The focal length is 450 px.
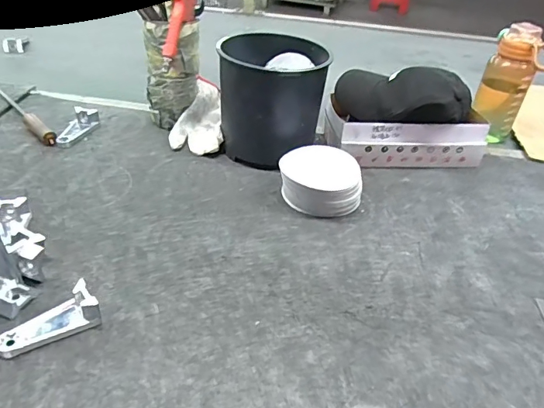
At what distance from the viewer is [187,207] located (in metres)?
0.658

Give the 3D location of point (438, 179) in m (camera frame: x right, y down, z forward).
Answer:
(0.290, -0.042, 0.785)

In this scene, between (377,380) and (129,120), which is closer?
(377,380)

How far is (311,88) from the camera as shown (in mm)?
715

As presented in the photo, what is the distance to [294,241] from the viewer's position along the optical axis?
0.618 m

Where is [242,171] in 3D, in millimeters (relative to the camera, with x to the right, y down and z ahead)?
(-48, -55, 750)

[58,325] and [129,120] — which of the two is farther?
[129,120]

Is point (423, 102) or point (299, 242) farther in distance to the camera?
point (423, 102)

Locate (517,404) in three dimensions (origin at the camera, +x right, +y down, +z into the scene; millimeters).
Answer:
(243, 199, 449)

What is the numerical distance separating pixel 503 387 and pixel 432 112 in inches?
16.90

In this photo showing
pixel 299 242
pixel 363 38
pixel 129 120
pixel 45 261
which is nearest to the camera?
pixel 45 261

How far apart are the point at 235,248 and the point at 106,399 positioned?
9.47 inches

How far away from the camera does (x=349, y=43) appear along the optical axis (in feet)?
4.938

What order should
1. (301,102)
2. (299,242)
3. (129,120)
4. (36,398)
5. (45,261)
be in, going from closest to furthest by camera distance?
(36,398), (45,261), (299,242), (301,102), (129,120)

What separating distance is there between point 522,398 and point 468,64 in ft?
3.766

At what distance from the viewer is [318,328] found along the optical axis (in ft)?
1.655

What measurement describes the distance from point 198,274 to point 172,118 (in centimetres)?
38.3

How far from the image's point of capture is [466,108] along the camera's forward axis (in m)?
0.766

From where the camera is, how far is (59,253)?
559 mm

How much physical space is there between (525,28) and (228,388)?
830 millimetres

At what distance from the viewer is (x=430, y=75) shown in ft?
2.457

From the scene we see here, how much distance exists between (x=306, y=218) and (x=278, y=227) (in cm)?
5.1

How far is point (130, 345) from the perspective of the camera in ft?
1.515
